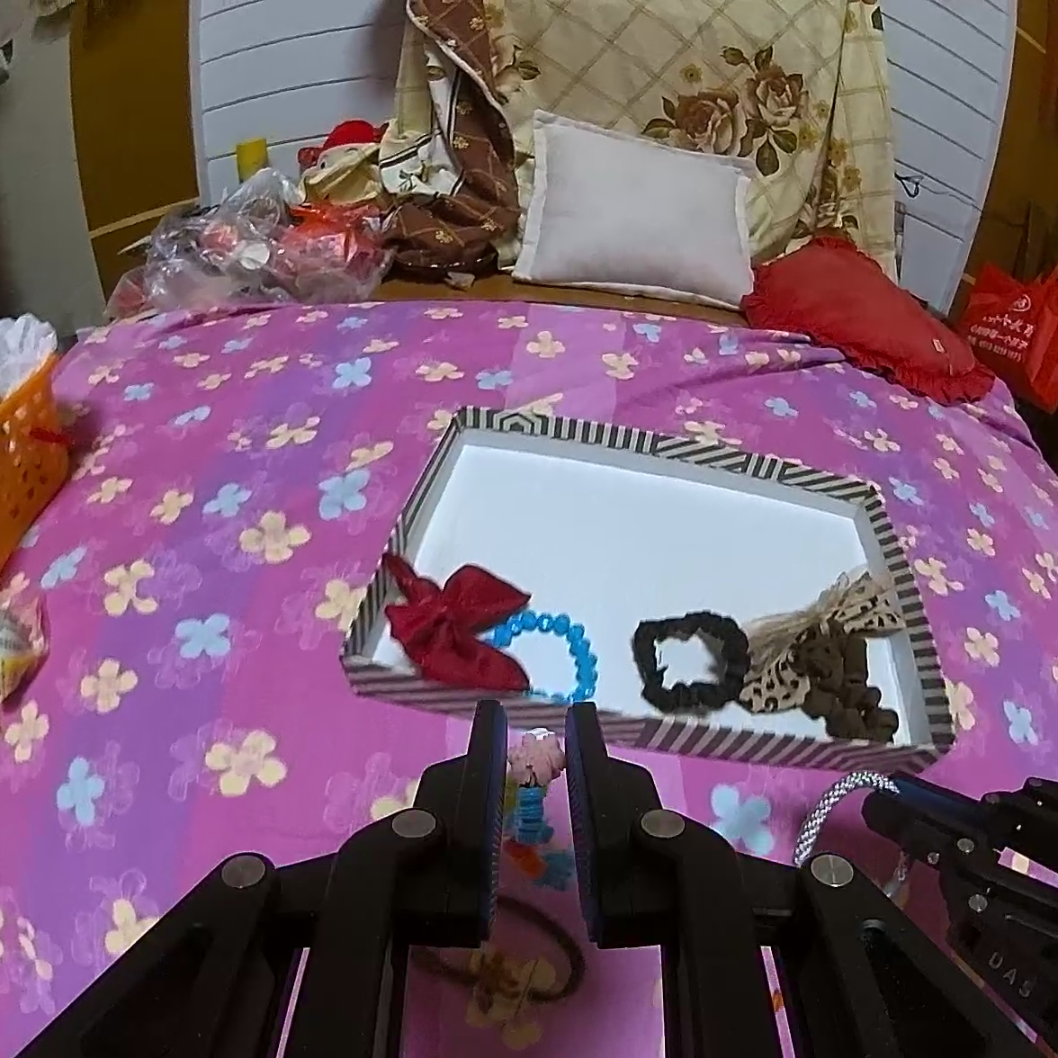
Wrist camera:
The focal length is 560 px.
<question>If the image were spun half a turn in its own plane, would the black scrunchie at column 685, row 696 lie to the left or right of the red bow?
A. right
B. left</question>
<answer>B.</answer>
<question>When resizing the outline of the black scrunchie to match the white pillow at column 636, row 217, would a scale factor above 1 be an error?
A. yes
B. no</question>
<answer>B.</answer>
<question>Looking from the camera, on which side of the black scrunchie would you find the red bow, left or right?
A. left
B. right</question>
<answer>A.</answer>
